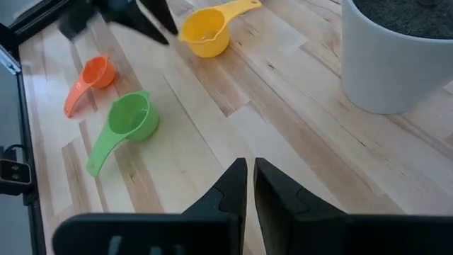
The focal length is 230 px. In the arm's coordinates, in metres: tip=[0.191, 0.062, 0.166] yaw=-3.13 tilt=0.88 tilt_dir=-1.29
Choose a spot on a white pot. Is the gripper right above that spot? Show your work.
White pot: pixel (397, 66)
Going straight down, the gripper lands at: (287, 214)
Gap right in the picture ≈ 0.111 m
Gap up in the picture ≈ 0.101 m
Picture right, in the arm's axes = (cos(yaw), sin(yaw)) = (cos(-3.13), sin(-3.13)) = (-1.000, -0.012)
Picture up, in the arm's axes = (-sin(yaw), cos(yaw)) = (0.012, -1.000)
Move = gap right * picture right + gap up * picture up = 0.111 * (-1.000, -0.012) + 0.101 * (0.012, -1.000) = (-0.110, -0.102) m
New position = tip + move = (0.191, 0.062) + (-0.110, -0.102) = (0.081, -0.040) m
Length of the move = sqrt((-0.110)^2 + (-0.102)^2) = 0.150 m
Lined up (within 0.02 m)? 0.150 >= 0.02, so no
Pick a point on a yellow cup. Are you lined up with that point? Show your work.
Yellow cup: pixel (205, 32)
Going straight down, the gripper lands at: (287, 214)
Gap right in the picture ≈ -0.103 m
Gap up in the picture ≈ 0.296 m
Picture right, in the arm's axes = (cos(yaw), sin(yaw)) = (cos(-3.13), sin(-3.13)) = (-1.000, -0.012)
Picture up, in the arm's axes = (-sin(yaw), cos(yaw)) = (0.012, -1.000)
Move = gap right * picture right + gap up * picture up = -0.103 * (-1.000, -0.012) + 0.296 * (0.012, -1.000) = (0.107, -0.295) m
New position = tip + move = (0.191, 0.062) + (0.107, -0.295) = (0.298, -0.233) m
Length of the move = sqrt(0.107^2 + (-0.295)^2) = 0.314 m
Lined up (within 0.02 m)? 0.314 >= 0.02, so no
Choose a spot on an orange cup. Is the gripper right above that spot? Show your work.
Orange cup: pixel (96, 76)
Going straight down, the gripper lands at: (287, 214)
Gap right in the picture ≈ -0.314 m
Gap up in the picture ≈ 0.246 m
Picture right, in the arm's axes = (cos(yaw), sin(yaw)) = (cos(-3.13), sin(-3.13)) = (-1.000, -0.012)
Picture up, in the arm's axes = (-sin(yaw), cos(yaw)) = (0.012, -1.000)
Move = gap right * picture right + gap up * picture up = -0.314 * (-1.000, -0.012) + 0.246 * (0.012, -1.000) = (0.317, -0.242) m
New position = tip + move = (0.191, 0.062) + (0.317, -0.242) = (0.508, -0.180) m
Length of the move = sqrt(0.317^2 + (-0.242)^2) = 0.399 m
Lined up (within 0.02 m)? 0.399 >= 0.02, so no
